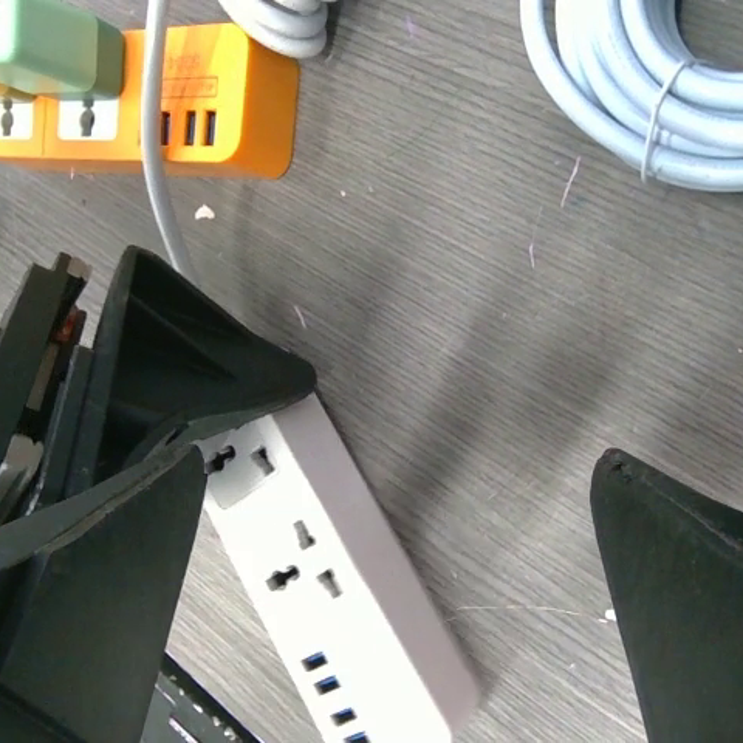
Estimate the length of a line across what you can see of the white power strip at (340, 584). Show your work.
Physical size ~ 5.7 cm
Edge pixels: (264, 624), (403, 552)
Size in the image = sqrt((403 - 264)**2 + (624 - 552)**2) = 157 px
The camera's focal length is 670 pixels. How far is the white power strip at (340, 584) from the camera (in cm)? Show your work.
Distance from the camera = focal length * physical size / size in the image = 670 * 5.7 / 157 = 24.3 cm
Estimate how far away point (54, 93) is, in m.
0.253
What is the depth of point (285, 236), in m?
0.267
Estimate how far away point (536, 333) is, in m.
0.228
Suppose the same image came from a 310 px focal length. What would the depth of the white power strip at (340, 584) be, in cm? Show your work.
Distance from the camera = focal length * physical size / size in the image = 310 * 5.7 / 157 = 11.3 cm
